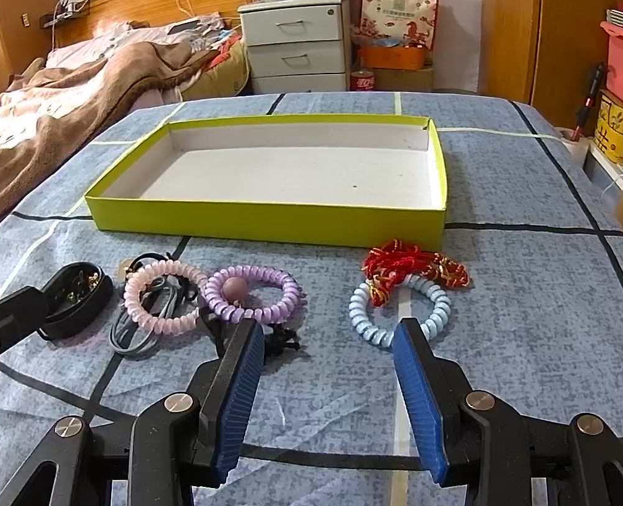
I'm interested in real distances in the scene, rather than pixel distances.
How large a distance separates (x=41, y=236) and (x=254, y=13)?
125.9 cm

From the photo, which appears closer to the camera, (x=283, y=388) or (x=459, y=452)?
(x=459, y=452)

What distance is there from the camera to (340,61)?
1.296m

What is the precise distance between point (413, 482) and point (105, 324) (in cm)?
19.4

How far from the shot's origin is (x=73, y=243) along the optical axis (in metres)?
0.275

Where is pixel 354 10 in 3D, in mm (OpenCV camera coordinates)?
(180, -1058, 1416)

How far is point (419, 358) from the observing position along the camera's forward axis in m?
0.094

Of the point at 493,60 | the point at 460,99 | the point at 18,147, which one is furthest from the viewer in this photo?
the point at 493,60

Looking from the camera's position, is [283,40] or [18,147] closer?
[18,147]

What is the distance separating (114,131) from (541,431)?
55.9cm

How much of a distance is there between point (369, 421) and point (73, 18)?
8.348 feet

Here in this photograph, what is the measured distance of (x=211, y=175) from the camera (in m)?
0.332

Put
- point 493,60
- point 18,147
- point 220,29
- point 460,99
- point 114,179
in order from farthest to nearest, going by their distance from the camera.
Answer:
1. point 220,29
2. point 493,60
3. point 18,147
4. point 460,99
5. point 114,179

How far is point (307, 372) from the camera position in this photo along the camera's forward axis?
18.0 centimetres

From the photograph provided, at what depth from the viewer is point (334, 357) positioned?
18.5cm

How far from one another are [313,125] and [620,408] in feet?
1.082

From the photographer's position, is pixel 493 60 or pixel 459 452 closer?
pixel 459 452

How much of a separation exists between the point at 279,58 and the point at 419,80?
627mm

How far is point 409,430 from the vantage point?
0.150 meters

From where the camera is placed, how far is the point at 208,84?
1.152 m

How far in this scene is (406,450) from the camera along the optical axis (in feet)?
0.469

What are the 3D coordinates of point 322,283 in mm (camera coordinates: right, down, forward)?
(6, 18, 223)

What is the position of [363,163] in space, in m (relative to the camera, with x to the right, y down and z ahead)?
(0.044, -0.077, 0.321)
